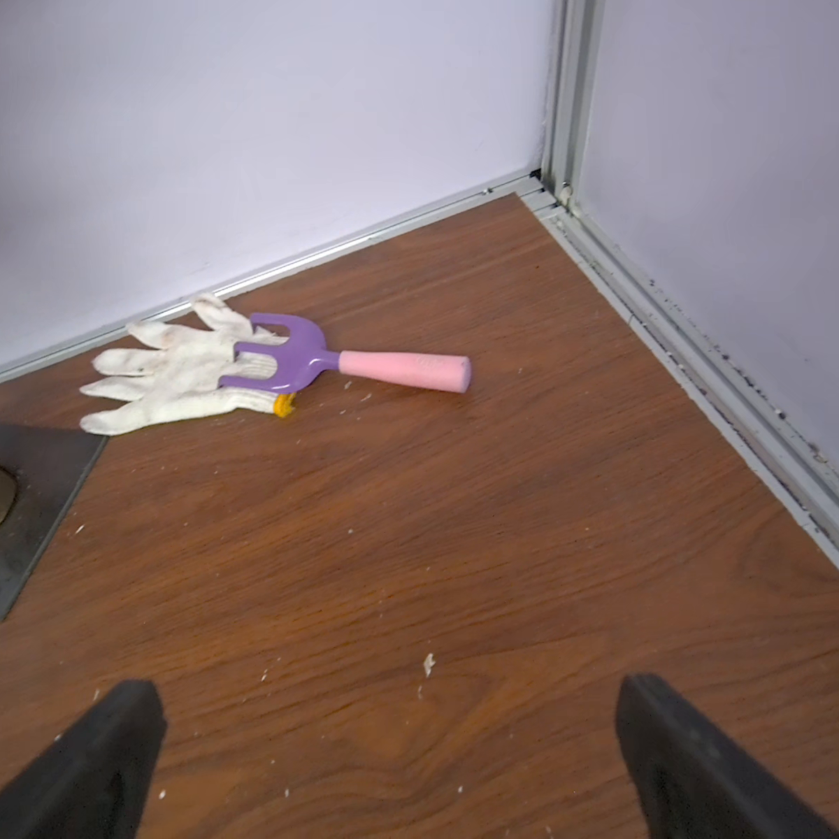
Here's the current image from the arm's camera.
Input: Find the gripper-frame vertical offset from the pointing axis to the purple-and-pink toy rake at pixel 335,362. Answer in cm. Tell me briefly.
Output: It's 4.7 centimeters down.
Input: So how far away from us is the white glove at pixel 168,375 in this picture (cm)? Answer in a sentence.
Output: In this image, the depth of the white glove at pixel 168,375 is roughly 43.6 centimeters.
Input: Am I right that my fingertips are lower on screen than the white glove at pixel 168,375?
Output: Yes.
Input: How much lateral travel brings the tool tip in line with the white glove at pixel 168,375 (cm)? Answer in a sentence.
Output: The lateral move that lines the hand up with the white glove at pixel 168,375 is 18.5 centimeters left.
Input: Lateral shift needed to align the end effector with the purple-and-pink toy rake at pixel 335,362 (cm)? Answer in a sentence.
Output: Compared with the fingertips, the purple-and-pink toy rake at pixel 335,362 sits off to the side by 2.7 centimeters left.
